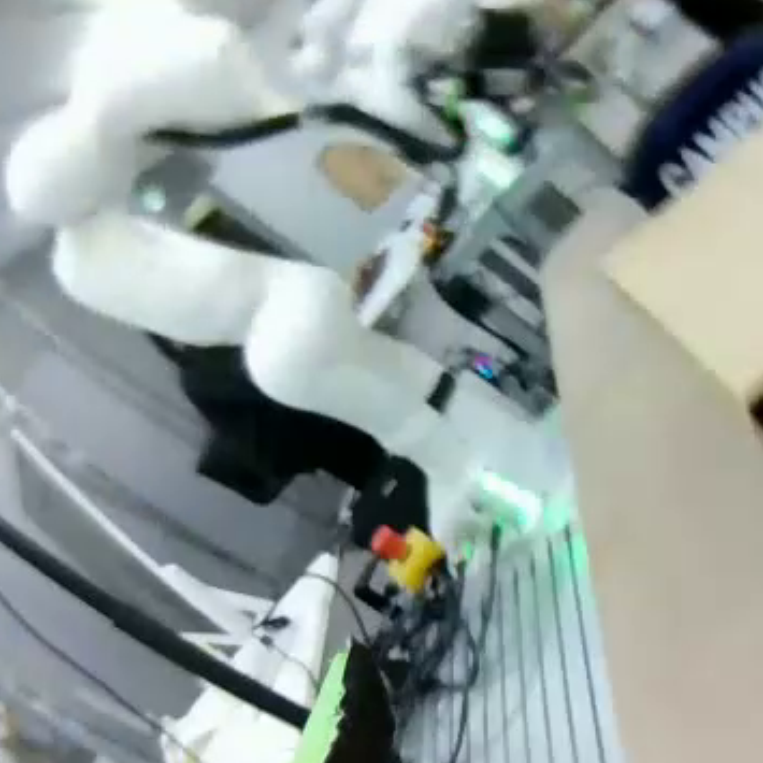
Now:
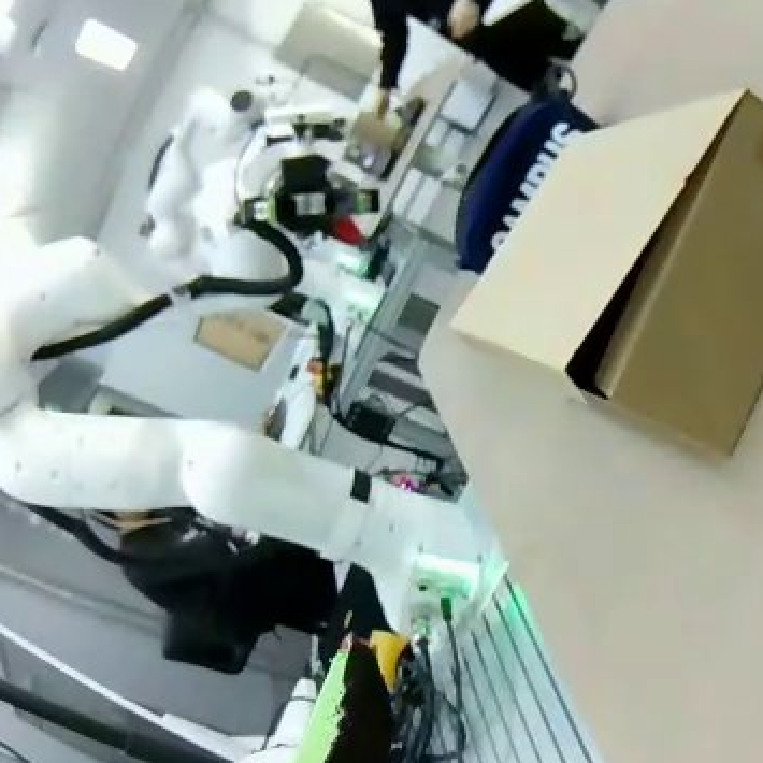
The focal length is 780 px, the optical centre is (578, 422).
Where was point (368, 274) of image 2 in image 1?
[508, 149]
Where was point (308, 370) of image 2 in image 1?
[420, 229]
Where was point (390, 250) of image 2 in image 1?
[536, 132]
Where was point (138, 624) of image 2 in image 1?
[179, 428]
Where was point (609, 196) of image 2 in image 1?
out of view
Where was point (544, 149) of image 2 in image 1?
[747, 88]
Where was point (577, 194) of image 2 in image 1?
out of view
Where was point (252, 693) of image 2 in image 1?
[273, 523]
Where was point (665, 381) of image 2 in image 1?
out of view
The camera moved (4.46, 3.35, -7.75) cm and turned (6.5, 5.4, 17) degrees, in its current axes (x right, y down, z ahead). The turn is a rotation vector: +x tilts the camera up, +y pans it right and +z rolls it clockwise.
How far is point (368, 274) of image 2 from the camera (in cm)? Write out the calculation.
In image 1: (508, 149)
Lens distortion: too large to triangulate
Estimated depth ~ 248.1 cm
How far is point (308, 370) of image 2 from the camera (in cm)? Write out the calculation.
In image 1: (420, 229)
Lens distortion: too large to triangulate
Estimated depth ~ 269.3 cm
